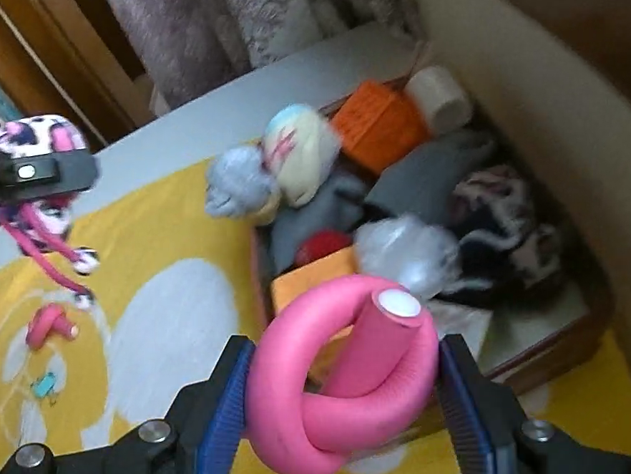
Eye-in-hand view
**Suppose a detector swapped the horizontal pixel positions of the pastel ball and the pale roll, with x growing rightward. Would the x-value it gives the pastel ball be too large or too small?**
too large

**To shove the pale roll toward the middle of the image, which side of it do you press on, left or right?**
right

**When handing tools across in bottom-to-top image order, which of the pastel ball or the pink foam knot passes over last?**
the pastel ball

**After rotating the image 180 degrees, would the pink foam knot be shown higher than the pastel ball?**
yes

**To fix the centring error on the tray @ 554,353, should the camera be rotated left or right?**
right

